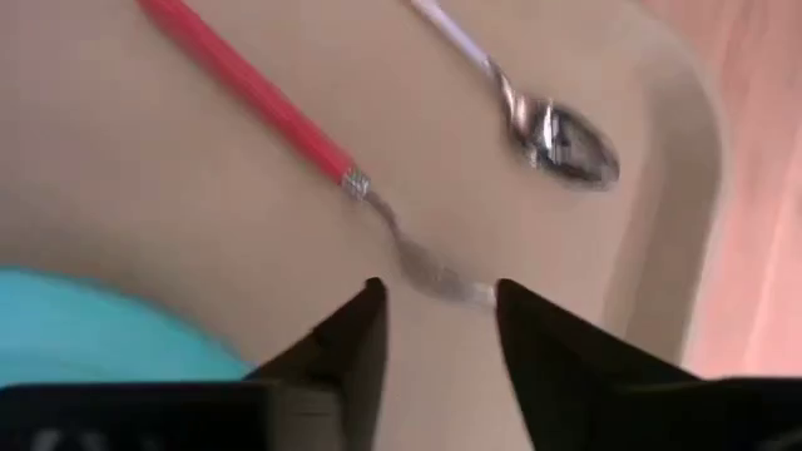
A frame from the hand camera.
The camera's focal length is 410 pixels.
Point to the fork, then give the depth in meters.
301,138, 0.156m
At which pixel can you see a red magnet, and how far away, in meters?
red magnet not found
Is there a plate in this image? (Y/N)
Y
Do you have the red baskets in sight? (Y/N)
N
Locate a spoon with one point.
550,132
